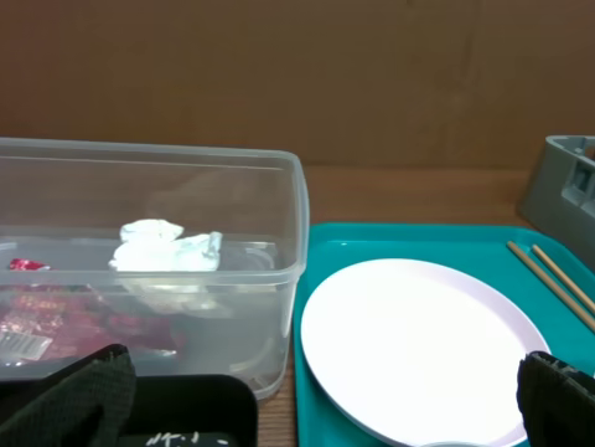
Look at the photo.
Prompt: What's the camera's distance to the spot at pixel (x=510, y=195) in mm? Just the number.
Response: 566

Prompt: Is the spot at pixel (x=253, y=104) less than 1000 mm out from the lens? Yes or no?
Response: yes

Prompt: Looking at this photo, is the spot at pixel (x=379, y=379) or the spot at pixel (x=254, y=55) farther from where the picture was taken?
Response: spot at pixel (x=254, y=55)

